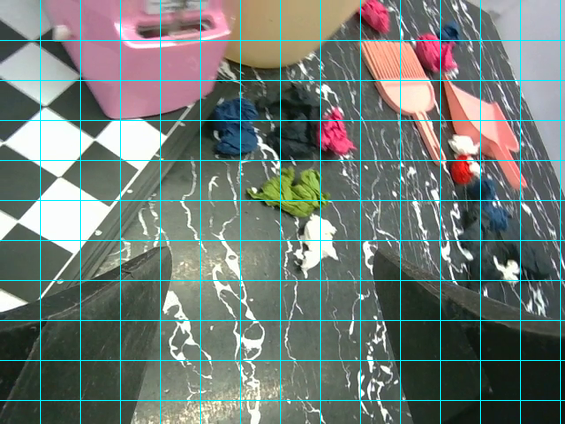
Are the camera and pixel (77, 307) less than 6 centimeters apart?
nope

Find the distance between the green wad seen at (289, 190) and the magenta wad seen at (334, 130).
8 centimeters

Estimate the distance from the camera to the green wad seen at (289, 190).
31 centimeters

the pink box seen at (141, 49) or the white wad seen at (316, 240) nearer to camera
the pink box

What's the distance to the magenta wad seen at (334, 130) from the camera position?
34 centimeters

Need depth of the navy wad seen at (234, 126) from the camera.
31 centimeters

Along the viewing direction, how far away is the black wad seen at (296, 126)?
34 centimeters

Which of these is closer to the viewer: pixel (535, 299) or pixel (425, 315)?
pixel (425, 315)

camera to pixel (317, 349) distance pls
30 centimeters

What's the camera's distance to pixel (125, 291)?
11 centimeters

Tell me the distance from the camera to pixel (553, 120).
71 centimeters

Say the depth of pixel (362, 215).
37 centimeters

